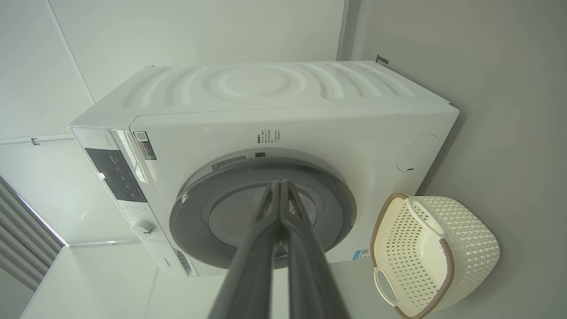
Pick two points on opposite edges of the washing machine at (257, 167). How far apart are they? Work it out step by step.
Real size ≈ 74.9 cm
Endpoints: (96, 173), (432, 162)
Apparent size = √((432 - 96)² + (173 - 162)²) = 336 px
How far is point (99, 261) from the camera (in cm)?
139.4
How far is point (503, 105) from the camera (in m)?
0.386
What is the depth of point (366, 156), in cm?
48.6
